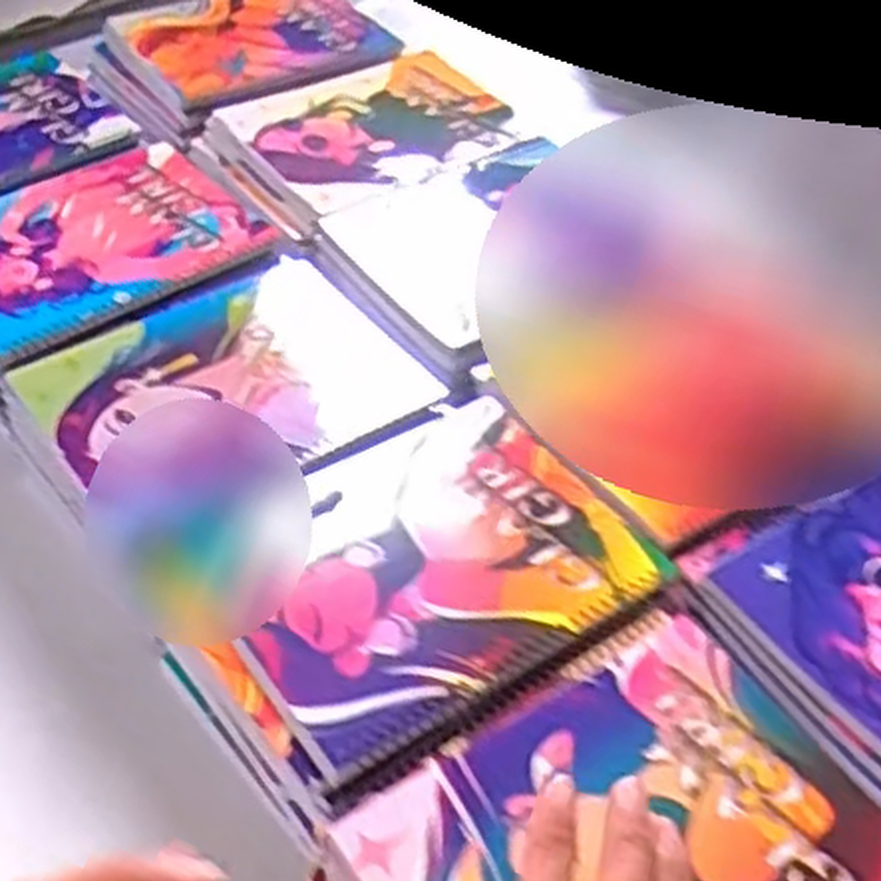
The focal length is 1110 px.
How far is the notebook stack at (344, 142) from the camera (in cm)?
81.9
